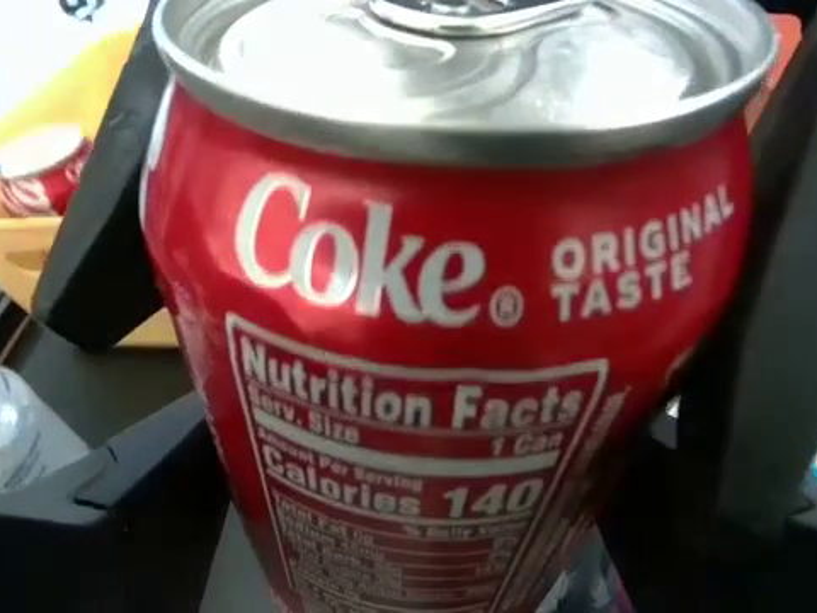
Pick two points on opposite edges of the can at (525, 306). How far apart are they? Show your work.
True size ~ 5.5 cm
Opposite edges: (169, 306), (722, 306)
Size in the image = 722 - 169 = 553 px
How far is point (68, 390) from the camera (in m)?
0.350
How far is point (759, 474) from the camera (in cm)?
5.1
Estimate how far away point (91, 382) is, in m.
0.353
